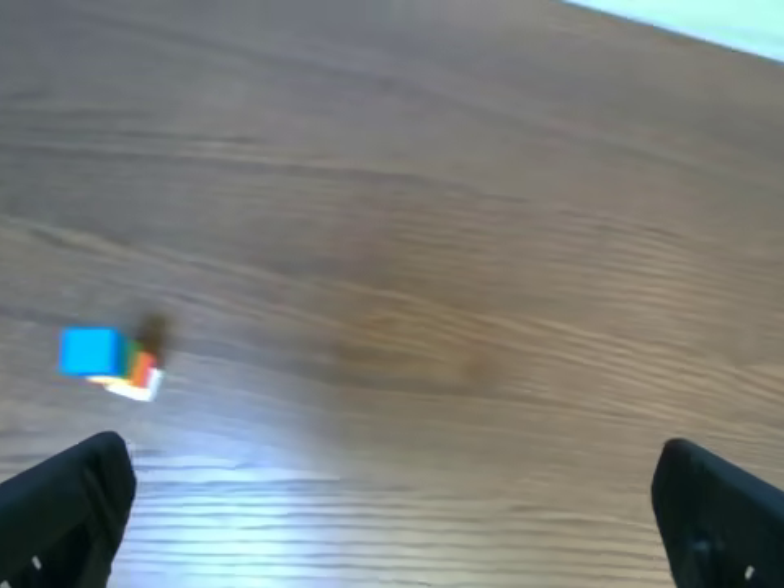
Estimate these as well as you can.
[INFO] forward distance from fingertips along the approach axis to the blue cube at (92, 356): 17.9 cm
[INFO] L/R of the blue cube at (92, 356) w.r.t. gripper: left
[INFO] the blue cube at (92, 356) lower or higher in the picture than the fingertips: higher
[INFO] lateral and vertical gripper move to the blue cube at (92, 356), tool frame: left 17.5 cm, down 10.1 cm
